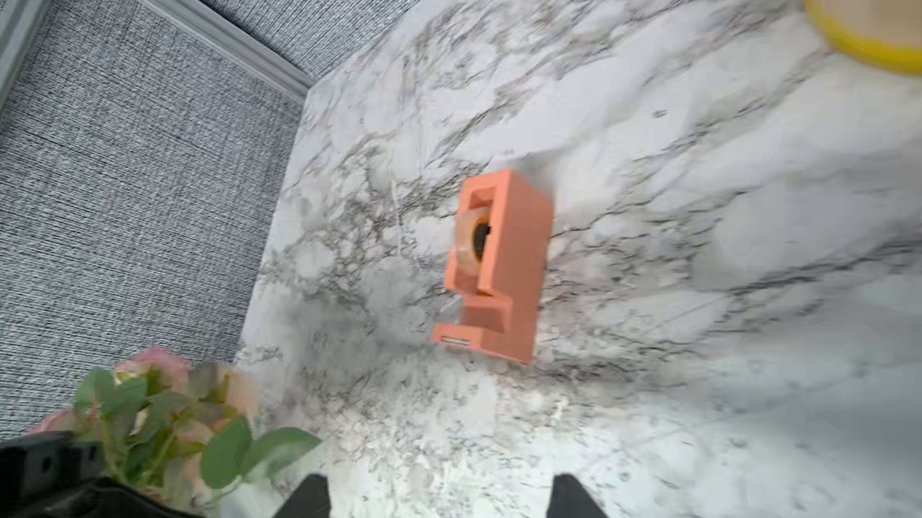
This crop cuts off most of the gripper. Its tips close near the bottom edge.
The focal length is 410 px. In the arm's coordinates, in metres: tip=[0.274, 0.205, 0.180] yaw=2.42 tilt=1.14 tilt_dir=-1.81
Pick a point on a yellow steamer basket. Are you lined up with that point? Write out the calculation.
Yellow steamer basket: at (898, 23)
Where the gripper would land if lowered vertically: (689, 499)
Error right in the image ~ 0.135 m
Error up in the image ~ 0.171 m
Image right, in the arm's axes = (cos(yaw), sin(yaw)) = (cos(2.42), sin(2.42)) = (-0.751, 0.661)
Image up, in the arm's axes = (-sin(yaw), cos(yaw)) = (-0.661, -0.751)
Move = error right * image right + error up * image up = 0.135 * (-0.751, 0.661) + 0.171 * (-0.661, -0.751) = (-0.214, -0.039) m
Goal = tip + move = (0.274, 0.205) + (-0.214, -0.039) = (0.060, 0.166) m
Length of the move = sqrt((-0.214)**2 + (-0.039)**2) = 0.218 m
Lined up (within 0.02 m)? 0.218 >= 0.02, so no
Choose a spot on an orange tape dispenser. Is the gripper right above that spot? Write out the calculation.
Orange tape dispenser: at (497, 258)
Where the gripper would land if lowered vertically: (689, 499)
Error right in the image ~ -0.062 m
Error up in the image ~ 0.128 m
Image right, in the arm's axes = (cos(yaw), sin(yaw)) = (cos(2.42), sin(2.42)) = (-0.751, 0.661)
Image up, in the arm's axes = (-sin(yaw), cos(yaw)) = (-0.661, -0.751)
Move = error right * image right + error up * image up = -0.062 * (-0.751, 0.661) + 0.128 * (-0.661, -0.751) = (-0.038, -0.137) m
Goal = tip + move = (0.274, 0.205) + (-0.038, -0.137) = (0.236, 0.068) m
Length of the move = sqrt((-0.038)**2 + (-0.137)**2) = 0.142 m
Lined up (within 0.02 m)? 0.142 >= 0.02, so no
